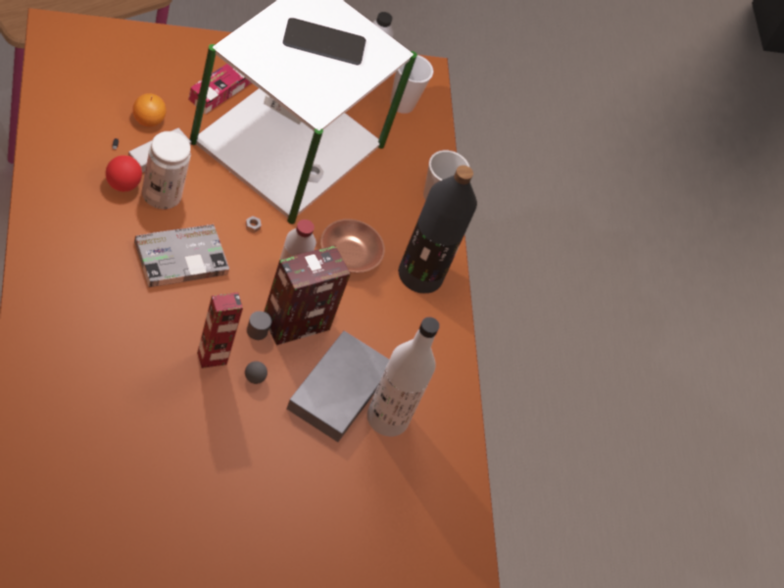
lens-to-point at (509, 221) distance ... 4.43 m
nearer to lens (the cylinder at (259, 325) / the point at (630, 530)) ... the cylinder at (259, 325)
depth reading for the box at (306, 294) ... 2.80 m
